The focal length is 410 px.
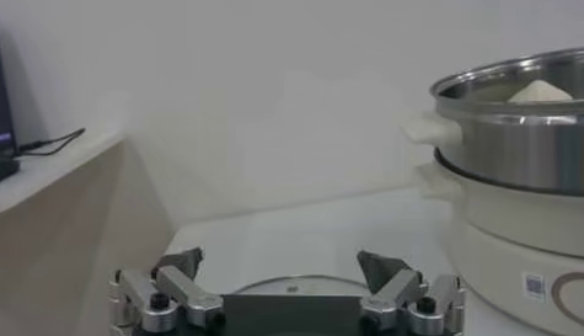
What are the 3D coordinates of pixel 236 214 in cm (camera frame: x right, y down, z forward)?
(-10.9, 9.0, 78.2)

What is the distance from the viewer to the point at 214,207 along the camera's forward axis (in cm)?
78.2

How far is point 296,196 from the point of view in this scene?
2.529 ft

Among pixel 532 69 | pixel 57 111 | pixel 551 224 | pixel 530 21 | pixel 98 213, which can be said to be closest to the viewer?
pixel 551 224

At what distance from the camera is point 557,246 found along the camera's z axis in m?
0.354

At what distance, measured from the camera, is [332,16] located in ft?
2.227

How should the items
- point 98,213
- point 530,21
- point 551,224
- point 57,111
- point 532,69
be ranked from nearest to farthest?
point 551,224, point 532,69, point 530,21, point 57,111, point 98,213

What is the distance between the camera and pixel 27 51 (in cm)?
70.5

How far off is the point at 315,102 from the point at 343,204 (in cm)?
18.9

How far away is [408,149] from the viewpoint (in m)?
0.743

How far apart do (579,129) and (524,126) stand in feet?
0.120

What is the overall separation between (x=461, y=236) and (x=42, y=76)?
29.22 inches

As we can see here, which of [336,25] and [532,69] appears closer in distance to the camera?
[532,69]

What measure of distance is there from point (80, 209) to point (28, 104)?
8.91 inches

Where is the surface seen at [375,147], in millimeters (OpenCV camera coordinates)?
(149, -38, 743)

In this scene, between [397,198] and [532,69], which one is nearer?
[532,69]

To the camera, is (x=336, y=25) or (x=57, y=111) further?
(x=57, y=111)

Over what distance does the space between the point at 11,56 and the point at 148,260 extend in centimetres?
46.9

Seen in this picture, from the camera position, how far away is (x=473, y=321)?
426 mm

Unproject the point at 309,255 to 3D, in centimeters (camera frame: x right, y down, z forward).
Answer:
(2.4, 12.7, 59.7)

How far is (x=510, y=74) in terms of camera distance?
0.517 m

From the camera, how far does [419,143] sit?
0.405 meters

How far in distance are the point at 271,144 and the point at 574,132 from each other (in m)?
0.499
